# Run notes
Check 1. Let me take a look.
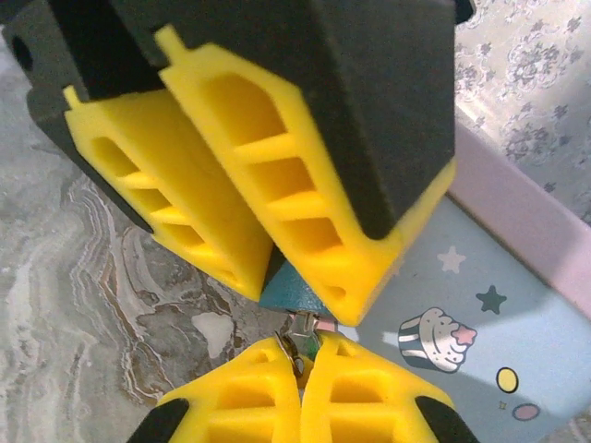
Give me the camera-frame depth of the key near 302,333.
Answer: It's 9.2 centimetres away.
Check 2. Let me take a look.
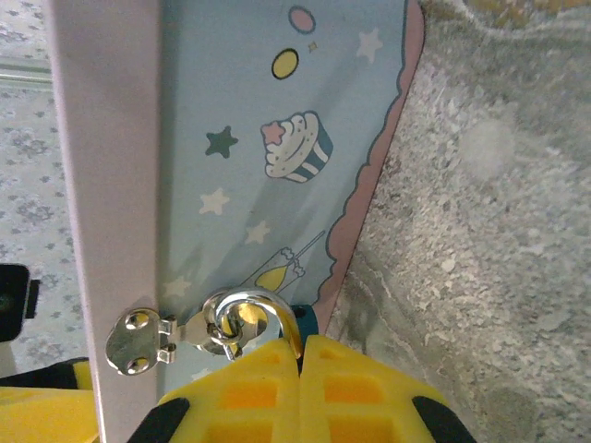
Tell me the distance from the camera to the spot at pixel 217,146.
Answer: About 7.3 centimetres.
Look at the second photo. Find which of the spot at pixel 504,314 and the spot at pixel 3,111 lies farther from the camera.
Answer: Probably the spot at pixel 3,111.
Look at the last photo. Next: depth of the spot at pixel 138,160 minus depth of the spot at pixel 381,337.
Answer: -4.0 centimetres.
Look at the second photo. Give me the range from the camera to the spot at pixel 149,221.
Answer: Looks like 7.2 centimetres.
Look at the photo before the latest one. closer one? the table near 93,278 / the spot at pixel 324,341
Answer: The spot at pixel 324,341 sits closer.
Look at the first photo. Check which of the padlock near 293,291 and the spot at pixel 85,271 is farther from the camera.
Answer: The spot at pixel 85,271.
